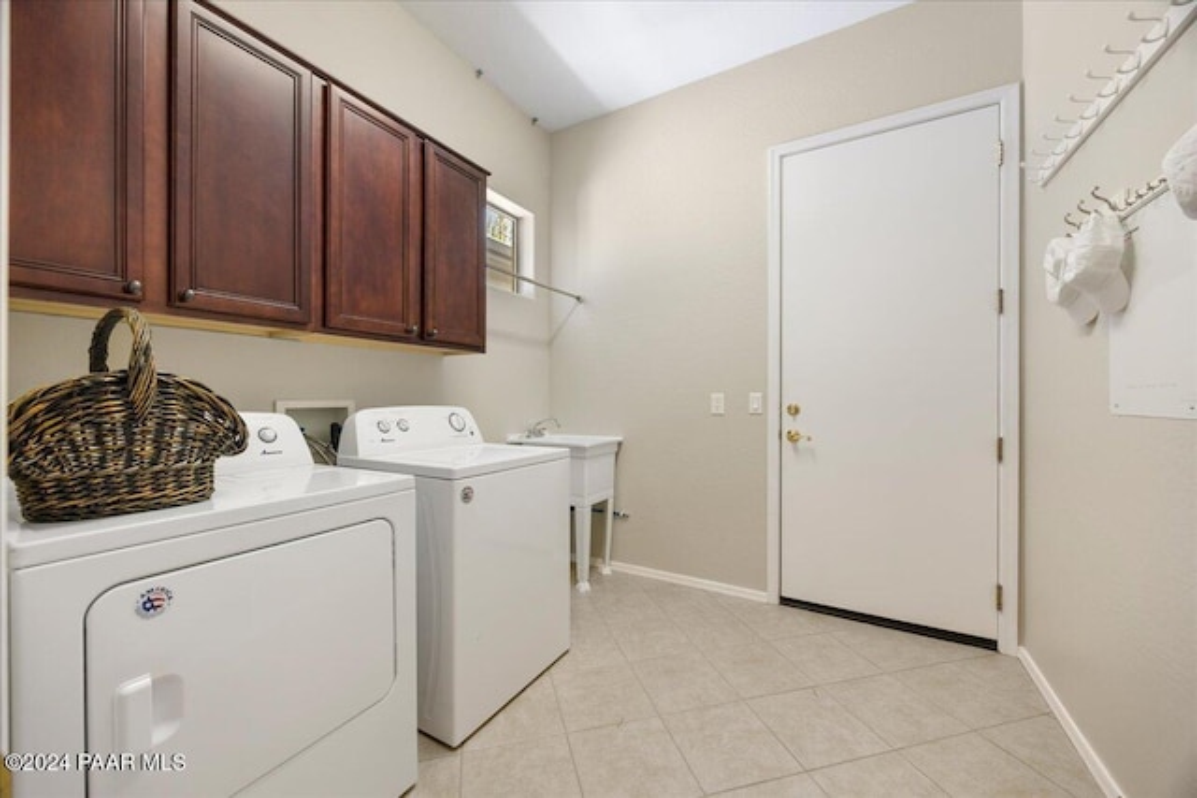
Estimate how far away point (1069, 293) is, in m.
1.433
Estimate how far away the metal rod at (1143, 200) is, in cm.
112.9
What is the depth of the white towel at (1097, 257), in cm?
123.6
